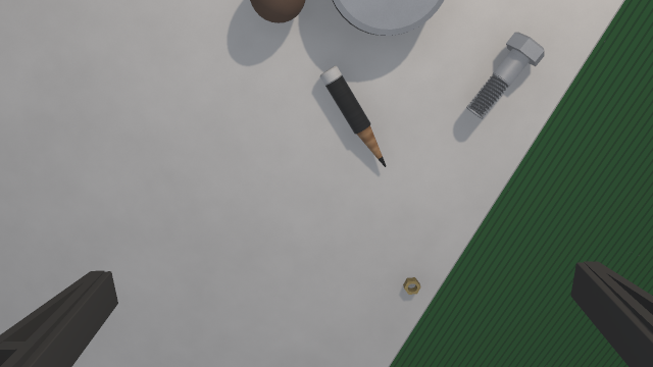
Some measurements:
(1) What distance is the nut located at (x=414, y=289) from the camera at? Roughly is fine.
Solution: 42 centimetres
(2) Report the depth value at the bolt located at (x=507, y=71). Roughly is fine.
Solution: 34 centimetres
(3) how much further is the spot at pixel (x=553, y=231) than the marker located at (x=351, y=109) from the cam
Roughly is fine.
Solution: 79 centimetres
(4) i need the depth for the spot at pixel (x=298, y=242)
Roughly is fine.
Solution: 41 centimetres
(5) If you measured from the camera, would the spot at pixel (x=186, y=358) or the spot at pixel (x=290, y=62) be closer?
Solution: the spot at pixel (x=290, y=62)
